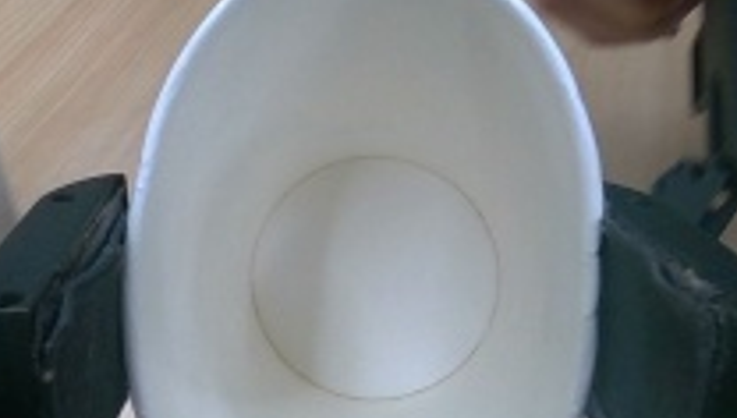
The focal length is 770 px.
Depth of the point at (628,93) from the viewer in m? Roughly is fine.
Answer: The point at (628,93) sits about 0.35 meters away.
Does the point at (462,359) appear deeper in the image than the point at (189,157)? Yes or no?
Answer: Yes
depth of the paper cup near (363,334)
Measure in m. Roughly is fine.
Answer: About 0.14 meters.
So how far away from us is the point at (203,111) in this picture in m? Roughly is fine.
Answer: Around 0.10 meters.
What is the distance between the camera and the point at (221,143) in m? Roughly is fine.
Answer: Maybe 0.11 meters.
